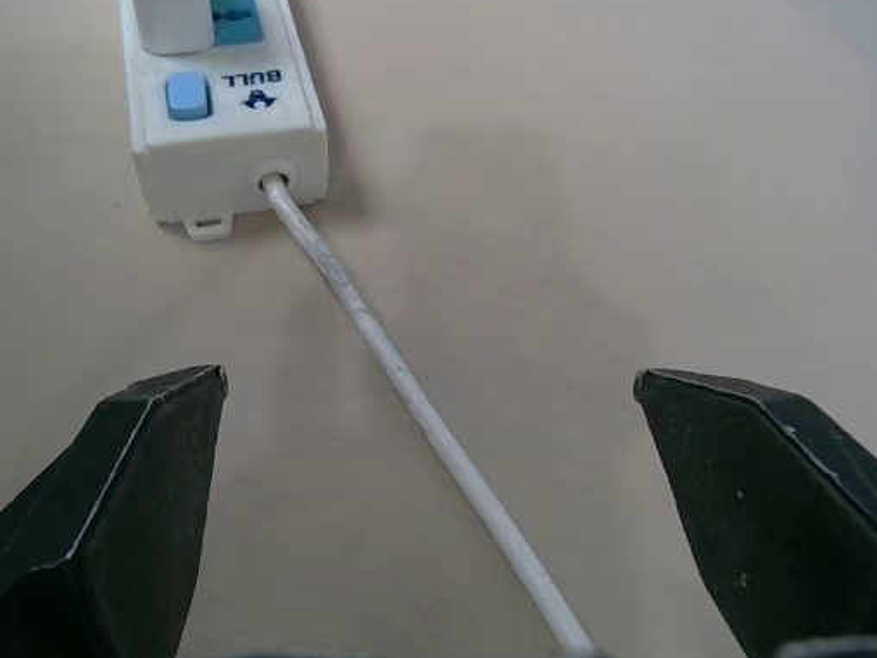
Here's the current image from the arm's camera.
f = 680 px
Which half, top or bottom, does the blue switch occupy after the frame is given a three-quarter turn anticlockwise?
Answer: Top.
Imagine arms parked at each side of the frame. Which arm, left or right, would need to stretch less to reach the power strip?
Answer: Left.
